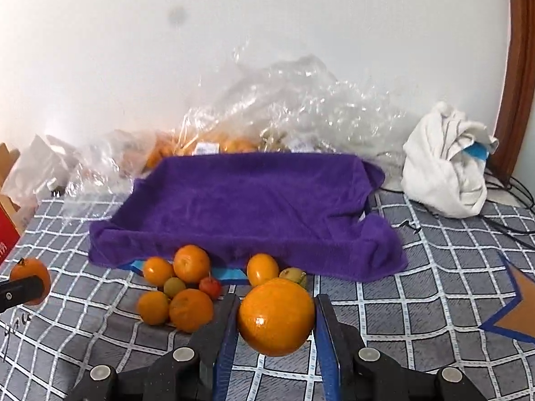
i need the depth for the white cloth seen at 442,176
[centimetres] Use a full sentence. The distance between the lens and the white cloth seen at 442,176 is 31.1 cm.
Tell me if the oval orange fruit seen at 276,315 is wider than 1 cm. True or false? True.
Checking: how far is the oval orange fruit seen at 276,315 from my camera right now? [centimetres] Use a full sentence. In this image, the depth of the oval orange fruit seen at 276,315 is roughly 9.8 cm.
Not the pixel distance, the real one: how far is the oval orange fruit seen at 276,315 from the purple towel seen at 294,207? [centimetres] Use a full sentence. The direct distance between the oval orange fruit seen at 276,315 and the purple towel seen at 294,207 works out to 28.0 cm.
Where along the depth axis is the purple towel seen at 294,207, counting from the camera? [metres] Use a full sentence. The purple towel seen at 294,207 lies at roughly 0.369 m from the camera.
